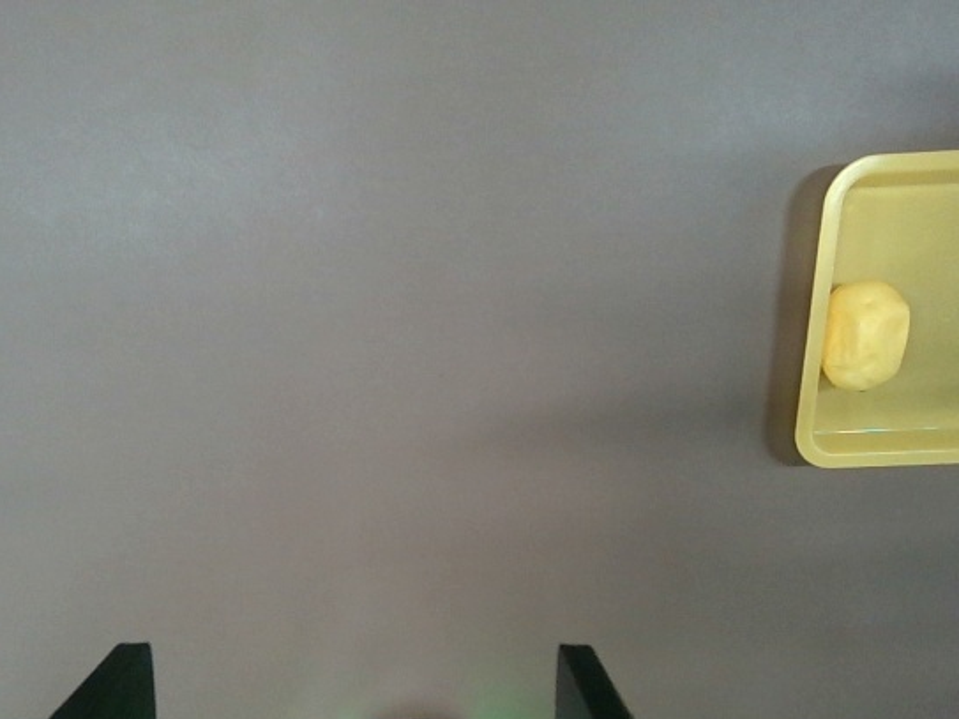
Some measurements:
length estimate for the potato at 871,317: 0.089 m.
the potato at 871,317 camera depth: 0.552 m.
